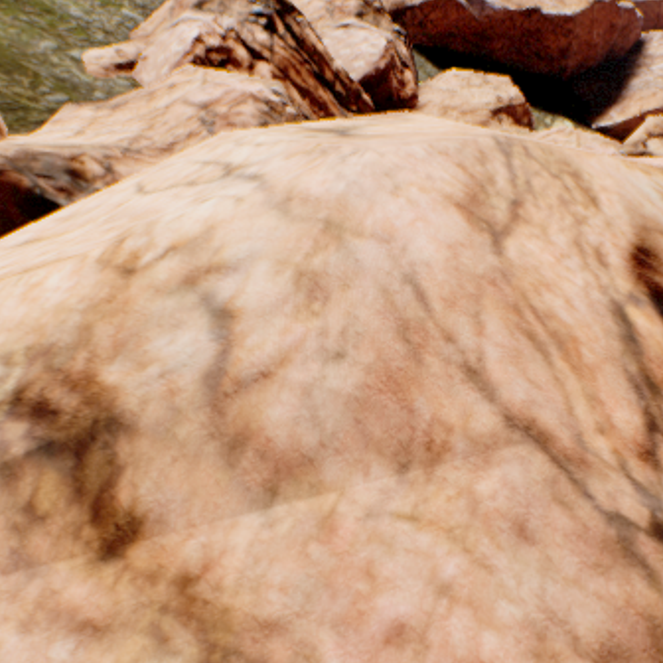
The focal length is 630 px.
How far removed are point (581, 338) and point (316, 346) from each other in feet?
6.42

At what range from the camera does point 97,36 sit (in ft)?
144

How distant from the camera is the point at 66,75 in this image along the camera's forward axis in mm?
38384

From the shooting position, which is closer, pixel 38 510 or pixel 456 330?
pixel 38 510

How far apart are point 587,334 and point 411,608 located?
2538mm

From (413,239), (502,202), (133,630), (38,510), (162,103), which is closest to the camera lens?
(133,630)

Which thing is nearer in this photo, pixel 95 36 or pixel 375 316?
pixel 375 316

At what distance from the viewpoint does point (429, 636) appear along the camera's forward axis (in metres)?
2.85

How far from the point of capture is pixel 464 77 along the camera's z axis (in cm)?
6107

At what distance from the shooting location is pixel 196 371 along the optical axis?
385 centimetres

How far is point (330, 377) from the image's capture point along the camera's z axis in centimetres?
384

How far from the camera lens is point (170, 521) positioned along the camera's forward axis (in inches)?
135

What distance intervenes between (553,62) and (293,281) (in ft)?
276

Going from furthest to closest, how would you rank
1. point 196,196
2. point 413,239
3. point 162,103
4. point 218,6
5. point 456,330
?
point 218,6
point 162,103
point 196,196
point 413,239
point 456,330

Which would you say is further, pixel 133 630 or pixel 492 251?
pixel 492 251

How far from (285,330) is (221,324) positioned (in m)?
0.41

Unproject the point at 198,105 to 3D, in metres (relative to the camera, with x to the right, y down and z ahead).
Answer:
(-5.87, -10.02, 31.75)

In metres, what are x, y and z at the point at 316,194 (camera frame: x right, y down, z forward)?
(-0.08, -0.95, 4.78)

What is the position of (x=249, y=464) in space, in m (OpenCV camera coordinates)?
(-0.45, 0.77, 3.58)

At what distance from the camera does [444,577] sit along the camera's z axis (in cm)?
307

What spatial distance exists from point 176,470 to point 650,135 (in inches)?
2938

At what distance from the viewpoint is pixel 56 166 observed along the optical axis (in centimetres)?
2675

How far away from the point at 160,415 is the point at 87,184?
1010 inches
